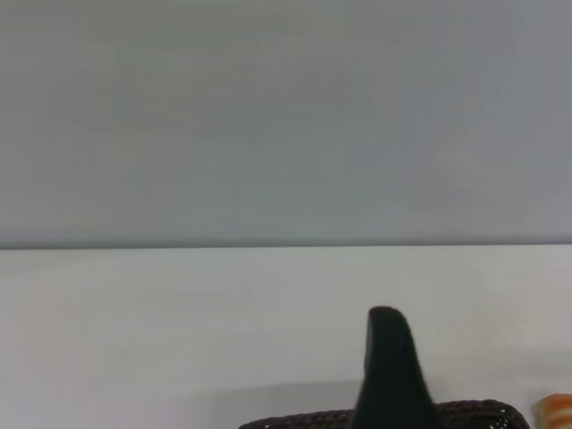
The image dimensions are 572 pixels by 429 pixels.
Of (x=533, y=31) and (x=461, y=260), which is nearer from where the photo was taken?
(x=533, y=31)

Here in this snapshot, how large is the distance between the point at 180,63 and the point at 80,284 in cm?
30.7

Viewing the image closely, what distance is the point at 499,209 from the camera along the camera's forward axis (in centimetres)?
78.1

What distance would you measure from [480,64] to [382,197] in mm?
211

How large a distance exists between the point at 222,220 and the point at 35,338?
0.252 meters

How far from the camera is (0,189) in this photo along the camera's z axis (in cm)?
60.9

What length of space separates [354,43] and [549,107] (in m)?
0.262

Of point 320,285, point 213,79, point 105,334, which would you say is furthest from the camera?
point 320,285

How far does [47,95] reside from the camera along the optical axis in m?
0.523

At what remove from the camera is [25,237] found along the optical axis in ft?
2.211

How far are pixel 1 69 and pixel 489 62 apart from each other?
470 mm

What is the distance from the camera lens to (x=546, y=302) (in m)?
0.782

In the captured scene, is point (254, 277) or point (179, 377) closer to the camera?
point (179, 377)

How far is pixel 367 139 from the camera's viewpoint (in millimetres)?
631

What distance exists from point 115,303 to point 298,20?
1.268 feet

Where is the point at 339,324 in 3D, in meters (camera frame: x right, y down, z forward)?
(0.060, 0.132, 0.695)

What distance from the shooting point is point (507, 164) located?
0.703 m

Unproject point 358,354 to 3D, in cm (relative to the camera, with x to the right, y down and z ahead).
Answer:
(8.2, 16.3, 67.2)

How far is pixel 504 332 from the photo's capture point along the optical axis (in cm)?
73.4

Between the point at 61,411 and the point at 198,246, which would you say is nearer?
the point at 61,411

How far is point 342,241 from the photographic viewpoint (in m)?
0.787

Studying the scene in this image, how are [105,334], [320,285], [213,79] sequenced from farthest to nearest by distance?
[320,285] → [105,334] → [213,79]

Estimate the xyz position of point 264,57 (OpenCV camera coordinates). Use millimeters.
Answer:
(-27, -156, 523)
